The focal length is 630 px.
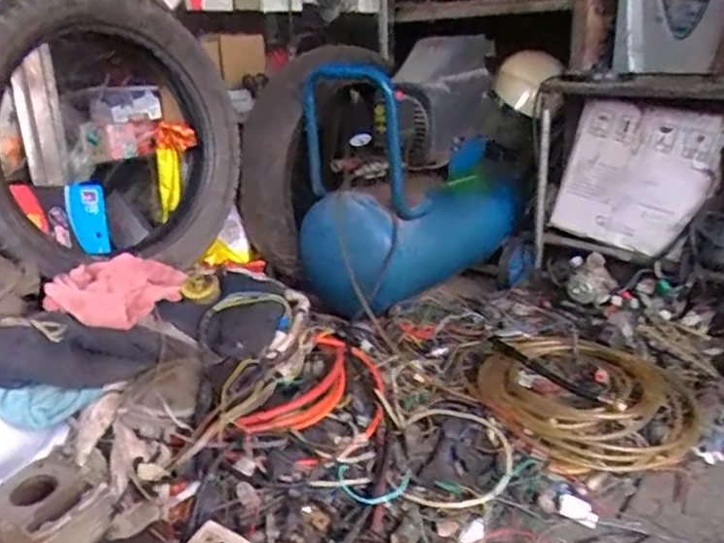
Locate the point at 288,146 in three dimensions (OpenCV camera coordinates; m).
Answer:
(-0.163, -0.280, 1.416)

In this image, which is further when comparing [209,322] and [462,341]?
[462,341]

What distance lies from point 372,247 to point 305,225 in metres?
0.214

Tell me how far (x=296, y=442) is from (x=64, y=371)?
0.356 metres

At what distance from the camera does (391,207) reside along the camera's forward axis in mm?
1279

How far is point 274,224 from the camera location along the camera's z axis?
4.774 feet

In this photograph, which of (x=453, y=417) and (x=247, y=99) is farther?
(x=247, y=99)

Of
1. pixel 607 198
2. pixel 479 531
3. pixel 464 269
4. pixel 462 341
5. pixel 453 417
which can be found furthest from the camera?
pixel 464 269

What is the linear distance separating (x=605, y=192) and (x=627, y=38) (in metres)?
0.413

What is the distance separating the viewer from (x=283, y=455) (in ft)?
2.970

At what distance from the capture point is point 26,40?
104.4cm

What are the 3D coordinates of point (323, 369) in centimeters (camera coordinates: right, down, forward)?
(-7.1, 17.8, 115.3)

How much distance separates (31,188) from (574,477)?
1075mm

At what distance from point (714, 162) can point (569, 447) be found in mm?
691

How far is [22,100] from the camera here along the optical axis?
118.6cm

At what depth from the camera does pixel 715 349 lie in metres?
1.203

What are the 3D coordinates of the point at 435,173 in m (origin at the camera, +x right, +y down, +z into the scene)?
(0.173, -0.232, 1.503)

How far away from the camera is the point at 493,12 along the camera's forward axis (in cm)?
194.5

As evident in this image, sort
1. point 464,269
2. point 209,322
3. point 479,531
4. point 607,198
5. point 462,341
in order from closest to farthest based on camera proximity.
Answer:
point 479,531
point 209,322
point 462,341
point 607,198
point 464,269

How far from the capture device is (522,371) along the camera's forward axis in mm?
1142

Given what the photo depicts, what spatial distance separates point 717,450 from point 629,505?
0.217 metres

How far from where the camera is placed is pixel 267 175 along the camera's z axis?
144.8 centimetres

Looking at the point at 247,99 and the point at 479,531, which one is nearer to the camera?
the point at 479,531
